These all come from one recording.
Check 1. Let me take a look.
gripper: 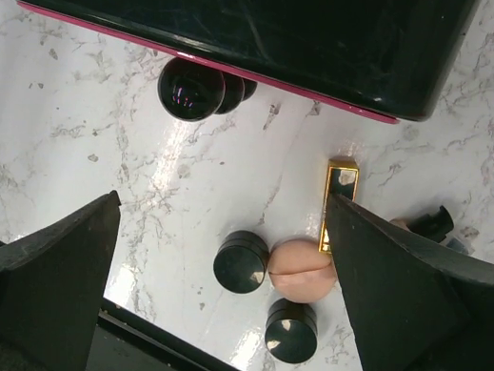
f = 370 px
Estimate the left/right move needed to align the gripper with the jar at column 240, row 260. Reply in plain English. Estimate: 0.015 metres right.
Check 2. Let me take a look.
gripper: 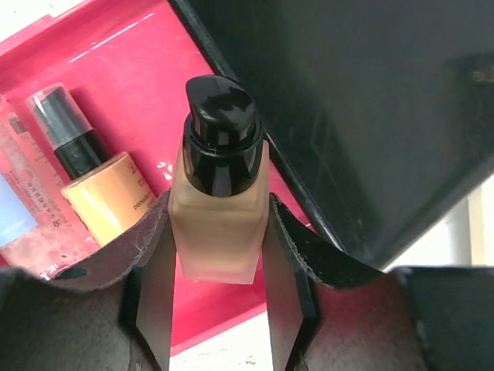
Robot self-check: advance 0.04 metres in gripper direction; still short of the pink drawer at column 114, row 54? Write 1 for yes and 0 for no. 1
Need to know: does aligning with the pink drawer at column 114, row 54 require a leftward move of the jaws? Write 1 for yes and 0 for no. 1
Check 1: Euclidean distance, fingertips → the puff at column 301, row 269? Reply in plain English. Around 0.204 metres, I'd say.
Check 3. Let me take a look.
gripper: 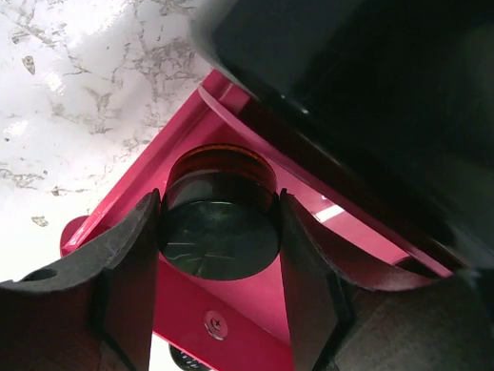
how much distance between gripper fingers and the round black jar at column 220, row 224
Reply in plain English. It's 0.022 metres.
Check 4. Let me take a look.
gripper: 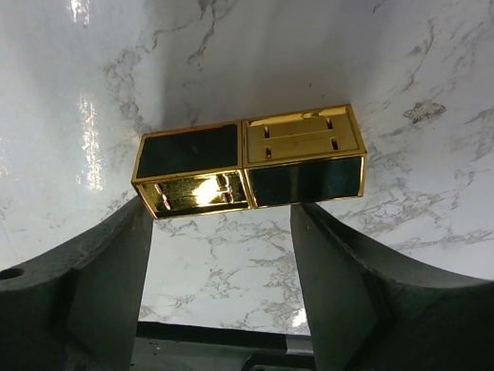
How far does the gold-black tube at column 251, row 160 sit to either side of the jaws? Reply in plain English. That's 0.010 metres right.
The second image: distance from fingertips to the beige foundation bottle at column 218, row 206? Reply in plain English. It measures 0.034 metres.
